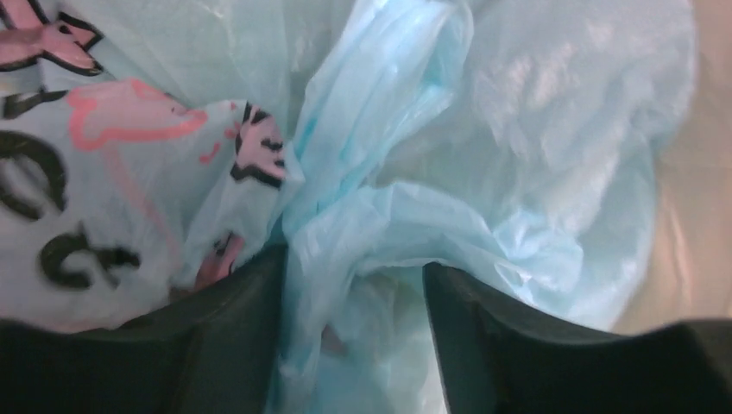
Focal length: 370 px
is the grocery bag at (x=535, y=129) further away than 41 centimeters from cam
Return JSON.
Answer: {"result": false}
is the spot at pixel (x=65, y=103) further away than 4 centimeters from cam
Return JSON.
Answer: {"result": true}
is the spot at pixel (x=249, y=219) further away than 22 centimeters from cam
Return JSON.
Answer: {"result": false}
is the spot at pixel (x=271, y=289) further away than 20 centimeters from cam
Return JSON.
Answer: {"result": false}
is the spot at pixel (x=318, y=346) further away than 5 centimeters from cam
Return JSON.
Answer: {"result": true}
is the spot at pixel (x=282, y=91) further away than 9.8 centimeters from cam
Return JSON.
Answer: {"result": true}
